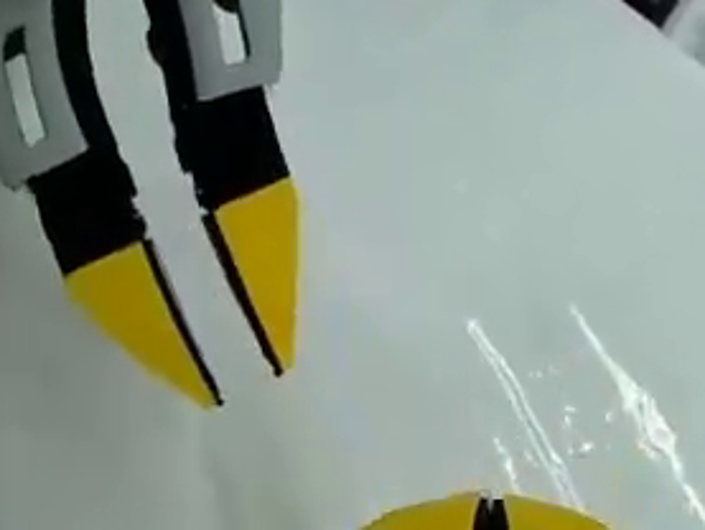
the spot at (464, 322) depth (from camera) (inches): 9.9
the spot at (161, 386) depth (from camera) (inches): 7.4
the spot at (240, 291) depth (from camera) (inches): 5.2
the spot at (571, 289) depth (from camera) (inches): 11.5
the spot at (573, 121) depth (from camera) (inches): 18.4
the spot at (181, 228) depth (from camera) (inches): 9.6
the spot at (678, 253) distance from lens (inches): 14.1
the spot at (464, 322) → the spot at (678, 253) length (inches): 8.8
